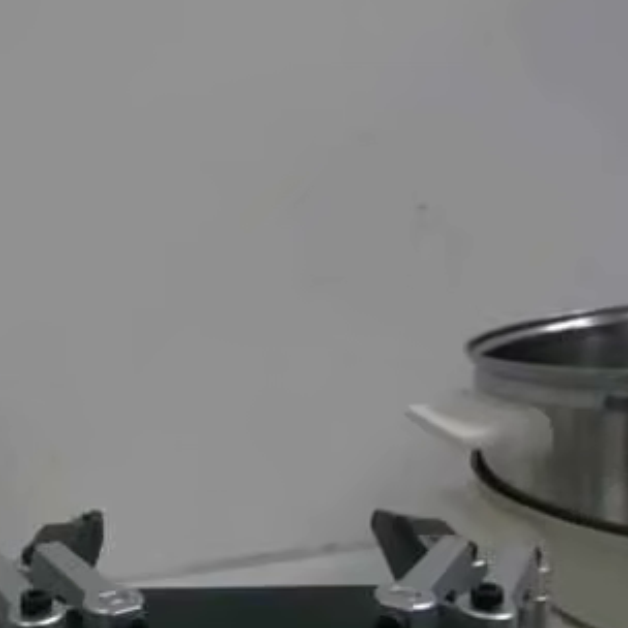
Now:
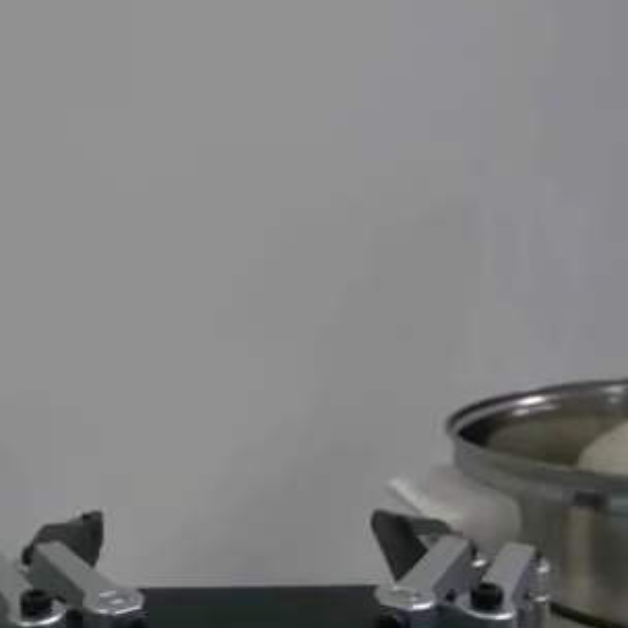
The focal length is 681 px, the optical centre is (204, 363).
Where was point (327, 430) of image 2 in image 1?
[336, 376]
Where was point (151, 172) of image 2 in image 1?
[148, 114]
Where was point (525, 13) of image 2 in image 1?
out of view
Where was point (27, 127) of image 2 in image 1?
[19, 70]
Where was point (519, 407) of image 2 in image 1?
[544, 333]
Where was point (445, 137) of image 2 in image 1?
[450, 69]
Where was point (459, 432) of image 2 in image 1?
[482, 354]
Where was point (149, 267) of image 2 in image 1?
[149, 213]
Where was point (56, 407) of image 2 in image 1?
[58, 361]
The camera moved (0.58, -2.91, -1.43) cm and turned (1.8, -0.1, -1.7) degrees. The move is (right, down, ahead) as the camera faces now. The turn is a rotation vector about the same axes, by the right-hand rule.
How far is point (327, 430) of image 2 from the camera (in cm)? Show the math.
In image 1: (336, 376)
Lens distortion: small
Corrected for the turn = (336, 376) rotated by (-1.8, 0.1, 1.7) degrees = (337, 401)
Disparity in y = 401 - 430 = -29 px
Pixels from centre = 401 - 363 = 38 px
Depth = (focal length * move down - pixels from centre * move ahead) / disparity = (681 * (-2.91) - 38 * (-1.43)) / (-29) = (-1981.71 - (-54.34)) / (-29) = -1927.37 / (-29) = 66.5 cm
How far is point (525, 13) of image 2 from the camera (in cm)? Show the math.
In image 1: out of view, so can't triangulate
Depth: about 62.0 cm
